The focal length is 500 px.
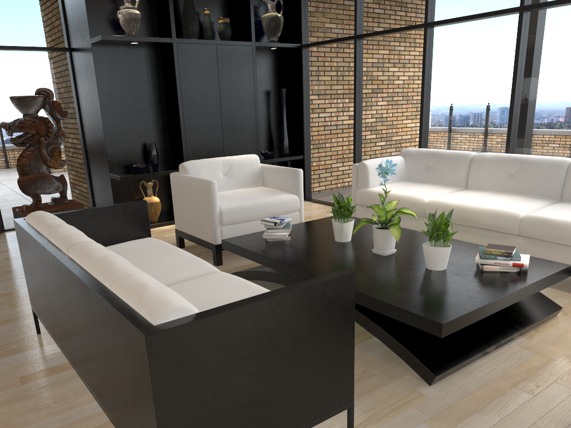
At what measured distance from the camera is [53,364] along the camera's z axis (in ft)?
8.84

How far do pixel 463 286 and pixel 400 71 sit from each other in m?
3.43

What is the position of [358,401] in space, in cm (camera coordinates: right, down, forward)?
(34, 88, 226)

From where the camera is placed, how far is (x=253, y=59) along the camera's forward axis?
6.27 metres

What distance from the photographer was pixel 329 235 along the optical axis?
385 cm

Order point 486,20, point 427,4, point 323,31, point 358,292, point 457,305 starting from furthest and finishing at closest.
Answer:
point 323,31 → point 427,4 → point 486,20 → point 358,292 → point 457,305

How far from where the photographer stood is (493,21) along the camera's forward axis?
462cm

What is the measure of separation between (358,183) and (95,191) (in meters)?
3.40

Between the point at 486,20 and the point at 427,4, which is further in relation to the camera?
the point at 427,4

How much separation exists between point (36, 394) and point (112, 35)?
155 inches

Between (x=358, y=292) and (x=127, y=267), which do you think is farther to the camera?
(x=358, y=292)

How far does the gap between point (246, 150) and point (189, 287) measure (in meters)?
4.18

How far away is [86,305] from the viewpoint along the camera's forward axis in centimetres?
184

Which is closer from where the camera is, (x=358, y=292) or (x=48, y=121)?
(x=358, y=292)

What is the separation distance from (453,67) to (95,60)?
3.72 meters

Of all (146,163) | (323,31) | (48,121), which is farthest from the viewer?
(323,31)

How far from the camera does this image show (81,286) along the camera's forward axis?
1853mm

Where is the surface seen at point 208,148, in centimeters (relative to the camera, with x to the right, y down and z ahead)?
(-92, -78, 608)

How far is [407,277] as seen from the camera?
2.87 m

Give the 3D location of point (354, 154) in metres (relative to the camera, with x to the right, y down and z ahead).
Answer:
(0.85, -0.73, 6.19)

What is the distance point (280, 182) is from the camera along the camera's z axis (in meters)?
4.95

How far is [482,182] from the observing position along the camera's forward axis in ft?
14.7

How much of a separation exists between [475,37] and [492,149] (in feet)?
3.42
